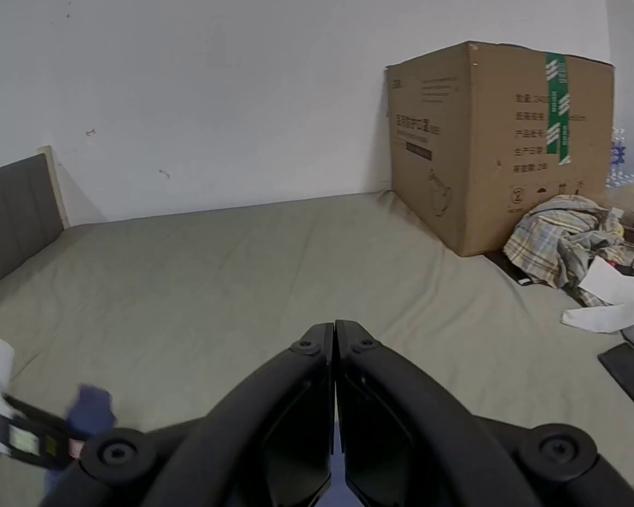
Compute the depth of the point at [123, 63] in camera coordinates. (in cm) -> approximately 91.2 centimetres
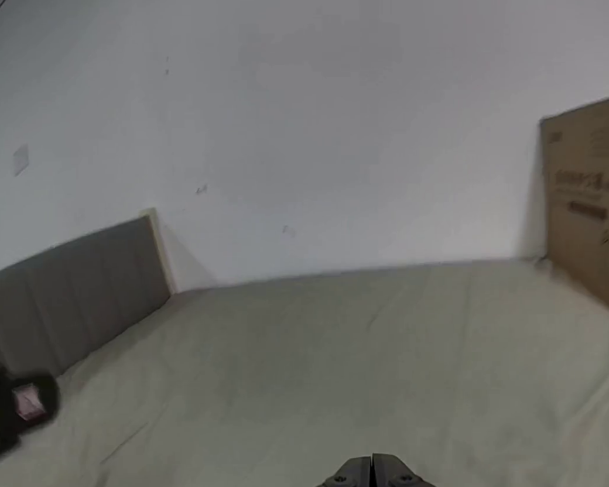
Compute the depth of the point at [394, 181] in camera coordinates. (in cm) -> approximately 107.9 centimetres
